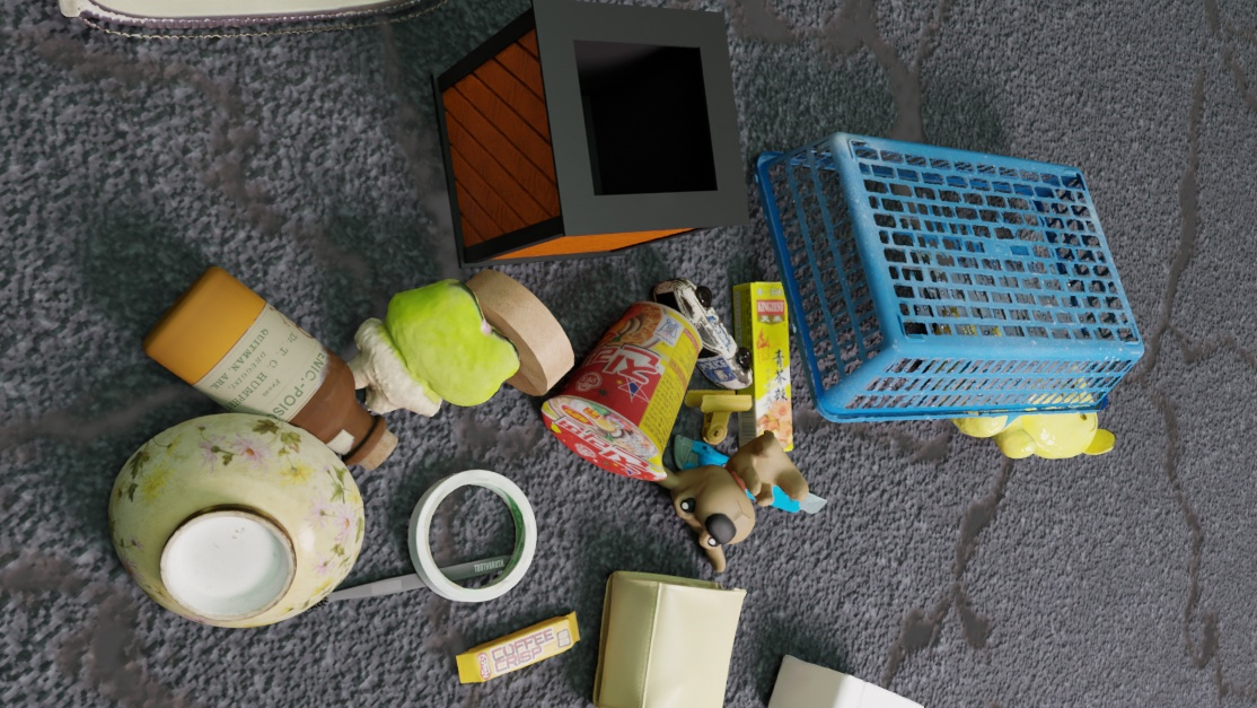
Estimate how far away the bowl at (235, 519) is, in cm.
61.8
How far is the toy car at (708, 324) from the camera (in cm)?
85.3
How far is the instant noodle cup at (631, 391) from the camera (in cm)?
79.6
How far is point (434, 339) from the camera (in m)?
0.678
